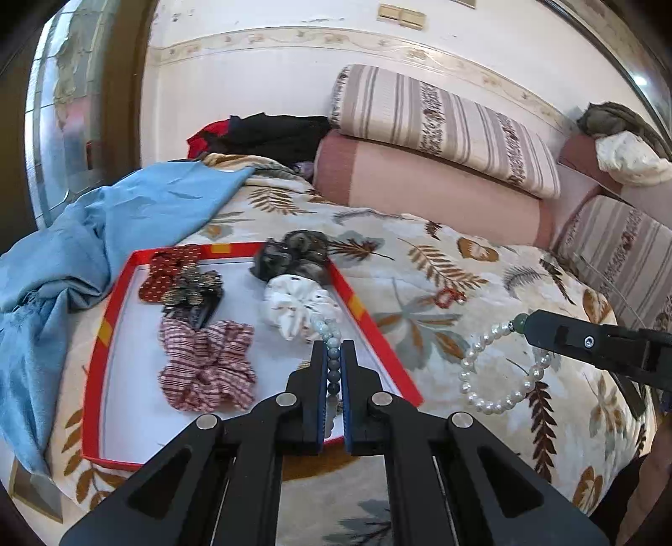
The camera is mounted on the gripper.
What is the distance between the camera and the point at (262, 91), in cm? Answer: 74.3 centimeters.
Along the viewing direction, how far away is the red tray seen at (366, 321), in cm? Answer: 25.6 centimeters.
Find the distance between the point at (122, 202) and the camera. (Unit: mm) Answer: 359 millimeters.
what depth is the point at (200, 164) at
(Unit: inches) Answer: 23.2 inches.
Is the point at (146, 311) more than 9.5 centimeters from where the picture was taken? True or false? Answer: True.
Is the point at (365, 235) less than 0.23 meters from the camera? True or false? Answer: False.
